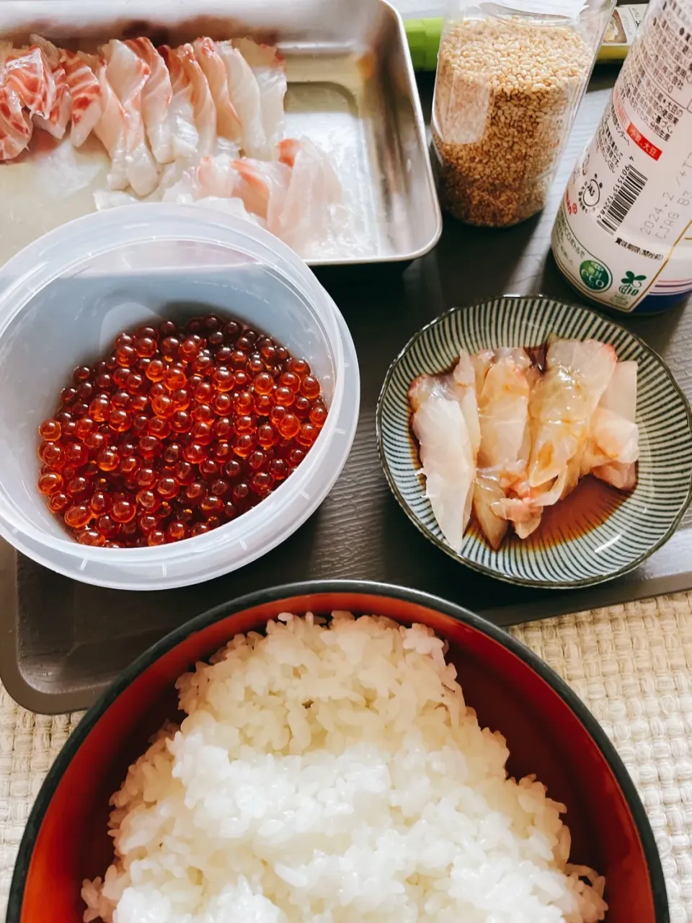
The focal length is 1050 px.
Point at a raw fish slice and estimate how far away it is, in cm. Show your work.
Pixel: (501, 439)
Opposite edges: (491, 546), (510, 351)
Size in the image = sqrt((510 - 491)^2 + (546 - 351)^2) = 196 px
True size ≈ 6.0 cm
Distance from the camera = focal length * true size / size in the image = 1050 * 6.0 / 196 = 32.1 cm
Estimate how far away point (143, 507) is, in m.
0.300
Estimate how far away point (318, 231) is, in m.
0.365
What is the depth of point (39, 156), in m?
0.383
